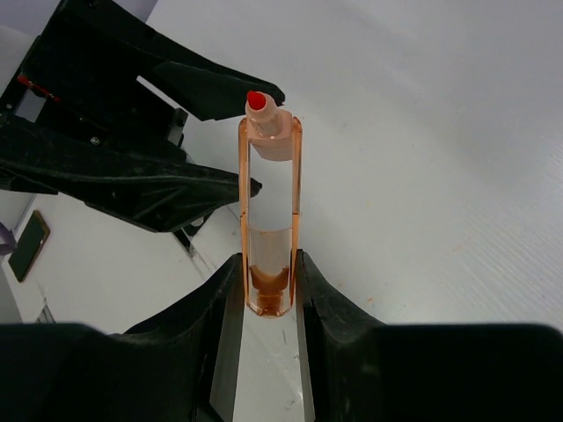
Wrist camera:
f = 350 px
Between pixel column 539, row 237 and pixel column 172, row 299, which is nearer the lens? Pixel column 539, row 237
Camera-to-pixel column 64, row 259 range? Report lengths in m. 0.722 meters
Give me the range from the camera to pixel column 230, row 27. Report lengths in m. 0.503 meters
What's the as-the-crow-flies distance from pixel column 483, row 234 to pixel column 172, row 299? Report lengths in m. 0.445 meters
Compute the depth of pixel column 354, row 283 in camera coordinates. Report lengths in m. 0.399 meters
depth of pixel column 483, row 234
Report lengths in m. 0.333 meters
